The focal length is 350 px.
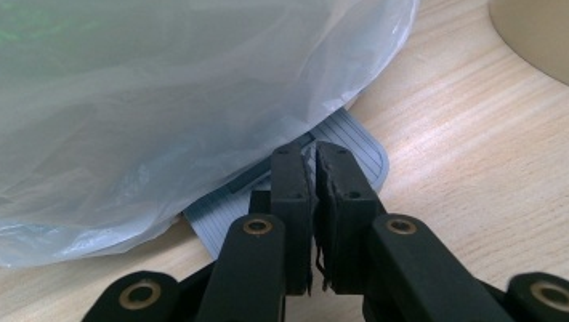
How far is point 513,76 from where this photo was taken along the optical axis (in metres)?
0.15

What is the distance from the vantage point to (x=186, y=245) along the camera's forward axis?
125 mm

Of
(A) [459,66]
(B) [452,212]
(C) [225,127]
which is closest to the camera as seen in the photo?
(C) [225,127]

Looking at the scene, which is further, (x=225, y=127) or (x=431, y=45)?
(x=431, y=45)

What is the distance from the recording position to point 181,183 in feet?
0.30

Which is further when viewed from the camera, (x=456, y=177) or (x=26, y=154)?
(x=456, y=177)

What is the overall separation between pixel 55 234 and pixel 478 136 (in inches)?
5.58

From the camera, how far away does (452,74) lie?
0.15m

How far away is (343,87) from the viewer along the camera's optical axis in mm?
104

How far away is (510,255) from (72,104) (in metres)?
0.12

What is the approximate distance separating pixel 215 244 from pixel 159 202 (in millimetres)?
19

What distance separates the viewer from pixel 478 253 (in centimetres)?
10.8

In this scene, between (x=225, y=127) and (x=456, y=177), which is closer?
(x=225, y=127)

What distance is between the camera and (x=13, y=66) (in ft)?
0.14

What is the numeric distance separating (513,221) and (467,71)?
0.07 meters

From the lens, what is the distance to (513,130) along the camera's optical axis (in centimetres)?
13.1

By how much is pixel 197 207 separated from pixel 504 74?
0.14 metres

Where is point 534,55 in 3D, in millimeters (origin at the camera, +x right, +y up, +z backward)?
(104, 44, -144)

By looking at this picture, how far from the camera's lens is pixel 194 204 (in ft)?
0.36

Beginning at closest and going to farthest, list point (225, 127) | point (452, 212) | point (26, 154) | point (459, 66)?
point (26, 154)
point (225, 127)
point (452, 212)
point (459, 66)

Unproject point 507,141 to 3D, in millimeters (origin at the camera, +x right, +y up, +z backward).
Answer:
(82, 7, -128)

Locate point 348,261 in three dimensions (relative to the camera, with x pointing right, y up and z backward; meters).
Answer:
(0.013, -0.021, -0.073)

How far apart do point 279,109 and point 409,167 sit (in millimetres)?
62
